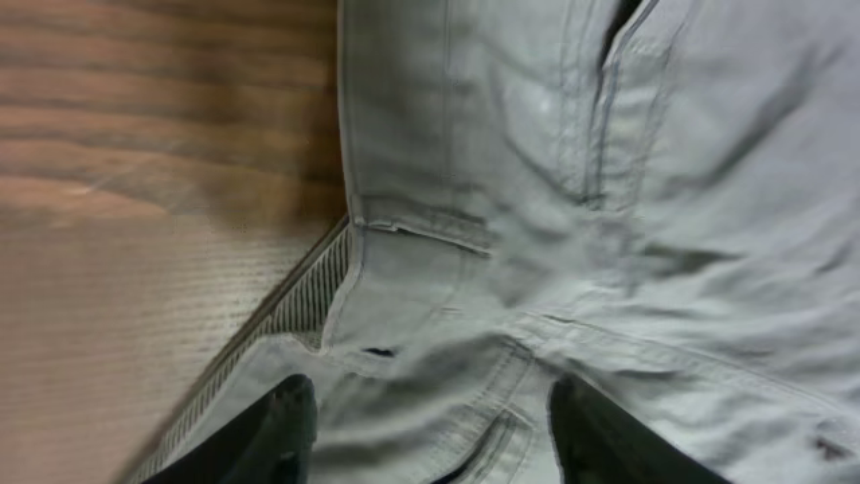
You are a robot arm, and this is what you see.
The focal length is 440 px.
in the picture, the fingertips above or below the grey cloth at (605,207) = below
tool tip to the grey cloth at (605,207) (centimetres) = 13.9
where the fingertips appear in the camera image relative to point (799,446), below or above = above
